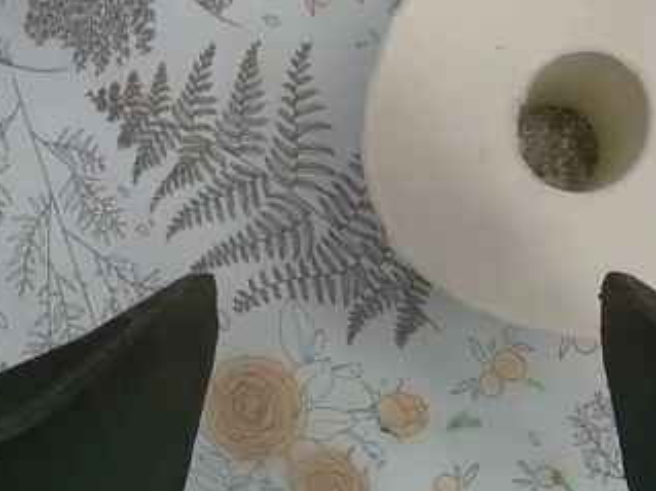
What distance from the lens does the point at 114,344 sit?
10.9 cm

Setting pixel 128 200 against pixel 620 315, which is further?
pixel 128 200

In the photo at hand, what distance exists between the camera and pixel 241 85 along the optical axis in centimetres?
31.2

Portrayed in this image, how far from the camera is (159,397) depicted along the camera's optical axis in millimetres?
121

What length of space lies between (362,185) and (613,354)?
0.177 m

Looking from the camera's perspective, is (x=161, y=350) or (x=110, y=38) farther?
(x=110, y=38)

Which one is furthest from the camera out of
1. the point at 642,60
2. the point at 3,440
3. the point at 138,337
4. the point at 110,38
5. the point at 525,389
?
the point at 110,38

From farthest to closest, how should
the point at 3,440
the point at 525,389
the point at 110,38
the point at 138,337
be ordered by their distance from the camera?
1. the point at 110,38
2. the point at 525,389
3. the point at 138,337
4. the point at 3,440

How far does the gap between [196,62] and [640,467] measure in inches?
9.49

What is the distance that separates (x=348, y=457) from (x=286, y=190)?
10.3 cm

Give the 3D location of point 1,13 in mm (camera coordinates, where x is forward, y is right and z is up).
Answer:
(329, -130, 93)

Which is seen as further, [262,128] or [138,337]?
[262,128]

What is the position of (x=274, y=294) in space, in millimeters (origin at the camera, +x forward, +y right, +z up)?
(313, -20, -18)

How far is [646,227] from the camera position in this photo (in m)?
0.190

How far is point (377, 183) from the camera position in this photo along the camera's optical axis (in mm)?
202

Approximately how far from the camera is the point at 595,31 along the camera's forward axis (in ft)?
0.624

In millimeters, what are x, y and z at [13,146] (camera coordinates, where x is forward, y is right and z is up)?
(331, -124, 40)

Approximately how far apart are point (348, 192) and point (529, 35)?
0.406 feet

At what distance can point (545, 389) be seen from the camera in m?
0.295

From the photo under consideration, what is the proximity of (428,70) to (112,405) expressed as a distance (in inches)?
4.92

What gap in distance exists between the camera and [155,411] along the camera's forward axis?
119 millimetres

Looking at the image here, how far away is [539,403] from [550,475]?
0.027 meters

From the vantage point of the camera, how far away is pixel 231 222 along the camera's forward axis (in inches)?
12.39
